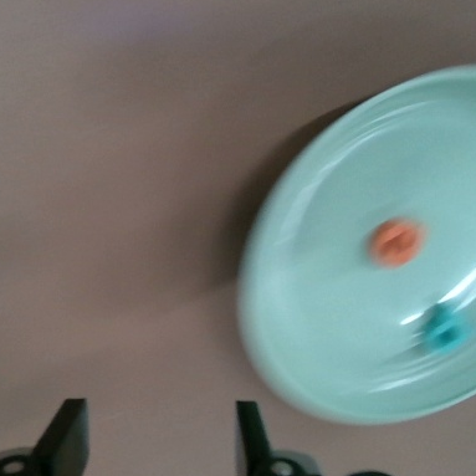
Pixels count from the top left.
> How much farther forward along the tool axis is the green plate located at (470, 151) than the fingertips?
93 millimetres in the pointing direction.
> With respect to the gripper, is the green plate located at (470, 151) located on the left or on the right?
Pretty sure it's right.
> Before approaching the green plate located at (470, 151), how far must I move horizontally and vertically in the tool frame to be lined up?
You'd move 153 millimetres to the right and 101 millimetres up.
